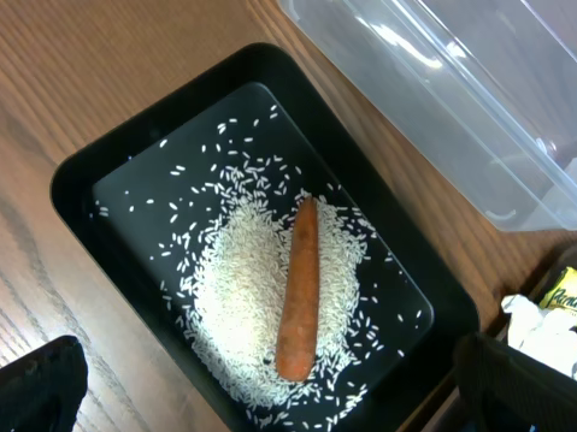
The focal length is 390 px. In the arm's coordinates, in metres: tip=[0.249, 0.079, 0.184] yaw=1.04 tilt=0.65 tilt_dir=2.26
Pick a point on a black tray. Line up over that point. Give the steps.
Black tray: pixel (255, 83)
Where the gripper would land: (197, 301)
Offset right in the picture ≈ 0.038 m
Offset up in the picture ≈ 0.168 m
Picture right, in the arm's axes = (cos(yaw), sin(yaw)) = (cos(1.04), sin(1.04)) = (0.506, 0.862)
Picture up, in the arm's axes = (-sin(yaw), cos(yaw)) = (-0.862, 0.506)
Move = offset right × picture right + offset up × picture up = 0.038 × (0.506, 0.862) + 0.168 × (-0.862, 0.506) = (-0.126, 0.118) m
Goal = tip + move = (0.249, 0.079) + (-0.126, 0.118) = (0.123, 0.197) m
Distance to move = √((-0.126)² + 0.118²) = 0.173 m
Already lined up (within 0.02 m)? 0.173 ≥ 0.02, so no
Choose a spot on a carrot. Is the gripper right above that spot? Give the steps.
Carrot: pixel (298, 330)
Where the gripper would land: (197, 301)
Offset right in the picture ≈ 0.065 m
Offset up in the picture ≈ -0.018 m
Picture right, in the arm's axes = (cos(yaw), sin(yaw)) = (cos(1.04), sin(1.04)) = (0.506, 0.862)
Picture up, in the arm's axes = (-sin(yaw), cos(yaw)) = (-0.862, 0.506)
Move = offset right × picture right + offset up × picture up = 0.065 × (0.506, 0.862) + (-0.018) × (-0.862, 0.506) = (0.048, 0.047) m
Goal = tip + move = (0.249, 0.079) + (0.048, 0.047) = (0.297, 0.126) m
Distance to move = √(0.048² + 0.047²) = 0.067 m
Lined up (within 0.02 m)? 0.067 ≥ 0.02, so no
